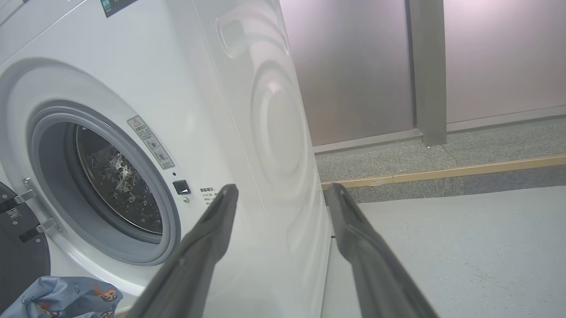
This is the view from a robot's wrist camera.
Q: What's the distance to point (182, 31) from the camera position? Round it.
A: 0.24 m
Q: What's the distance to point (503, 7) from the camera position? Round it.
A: 0.84 m
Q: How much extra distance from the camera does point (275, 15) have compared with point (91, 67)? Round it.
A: 0.25 m
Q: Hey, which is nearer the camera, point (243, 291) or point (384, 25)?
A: point (243, 291)
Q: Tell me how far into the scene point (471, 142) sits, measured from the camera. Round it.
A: 0.95 m
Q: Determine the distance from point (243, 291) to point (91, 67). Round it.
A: 0.39 m
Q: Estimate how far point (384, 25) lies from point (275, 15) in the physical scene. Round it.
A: 0.74 m
